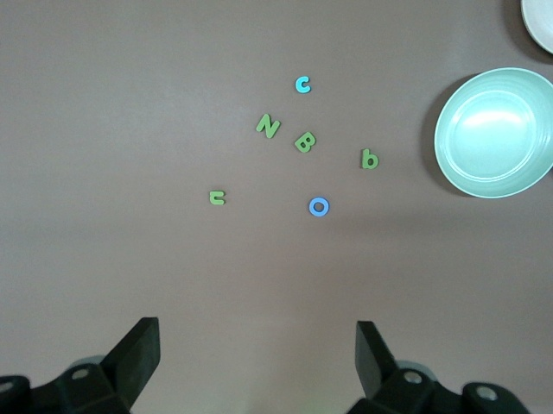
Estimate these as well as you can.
true distance the point at (254, 217) to the point at (478, 134):
393 millimetres.
the point at (478, 134) depth (from camera):
535 millimetres.
distance the point at (227, 72) to the point at (141, 118):
166 millimetres.
real distance the point at (429, 69) to the point at (526, 224):
314 millimetres.
